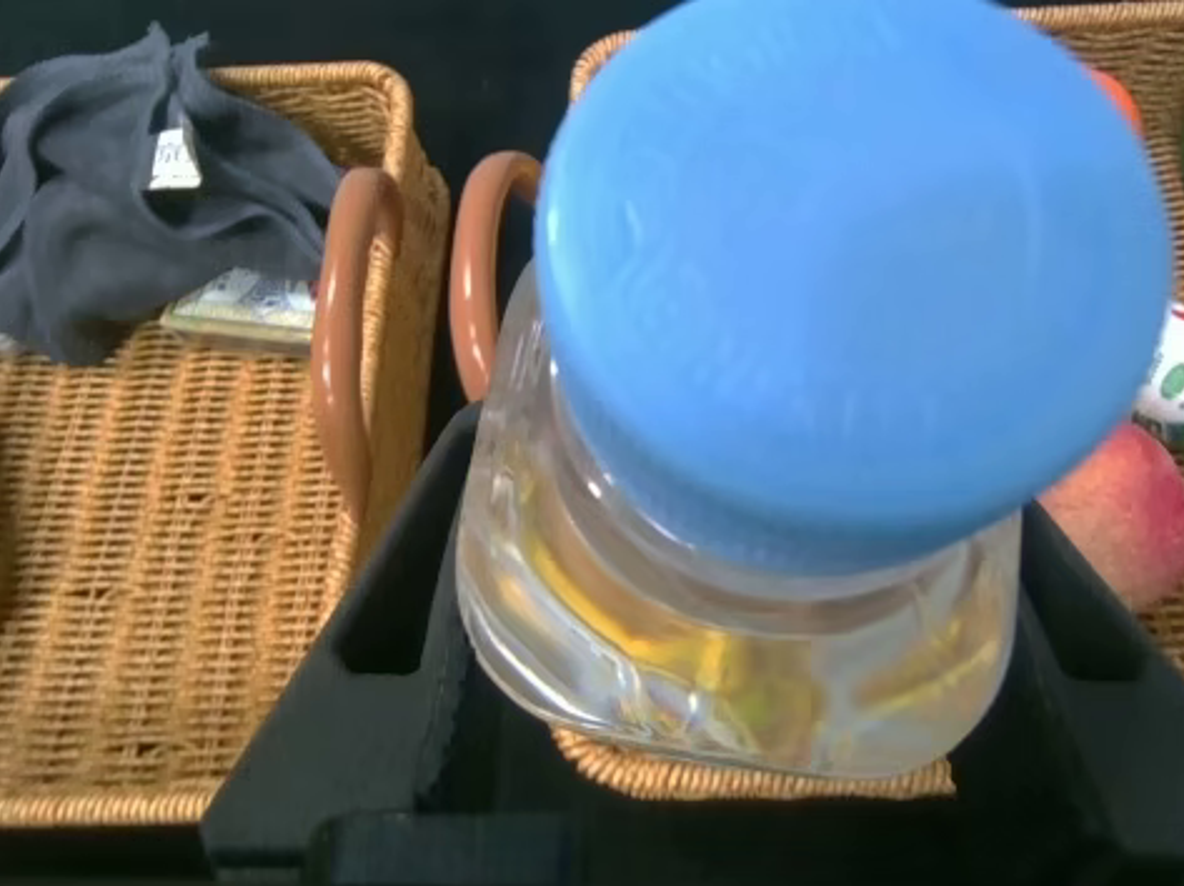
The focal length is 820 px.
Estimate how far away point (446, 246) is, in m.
0.387
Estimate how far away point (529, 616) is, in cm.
8.8
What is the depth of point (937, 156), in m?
0.061
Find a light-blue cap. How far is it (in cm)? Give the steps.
Pixel: (854, 259)
Edge pixels: (541, 287), (1170, 287)
Size in the image = 1170 − 541 = 629 px
Real size ≈ 4.7 cm
Distance from the camera = focal length × real size ÷ size in the image = 820 × 4.7 ÷ 629 = 6.1 cm
